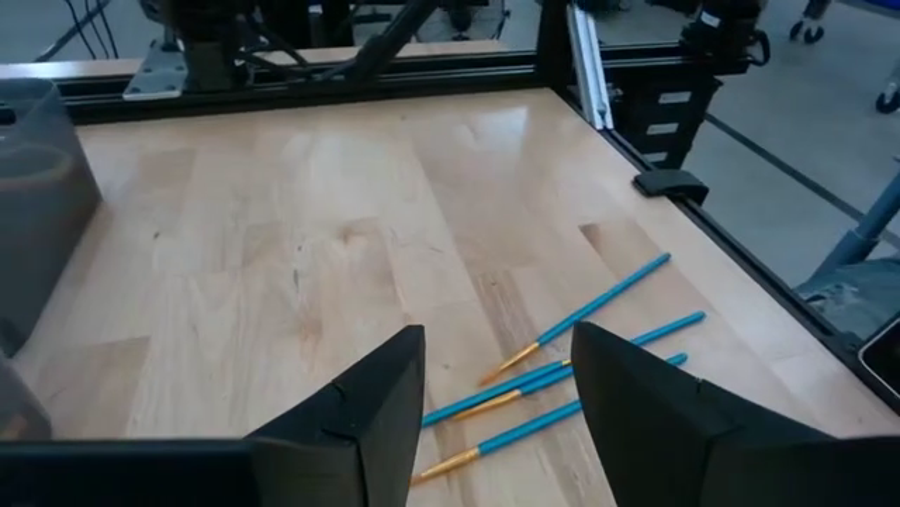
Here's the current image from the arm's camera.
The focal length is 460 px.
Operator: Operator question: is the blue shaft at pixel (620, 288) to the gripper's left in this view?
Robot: No.
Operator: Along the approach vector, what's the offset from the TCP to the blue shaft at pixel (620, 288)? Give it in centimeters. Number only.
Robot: 16.8
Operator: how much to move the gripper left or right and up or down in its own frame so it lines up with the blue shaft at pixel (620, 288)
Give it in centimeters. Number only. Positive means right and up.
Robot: (9.5, -6.0)
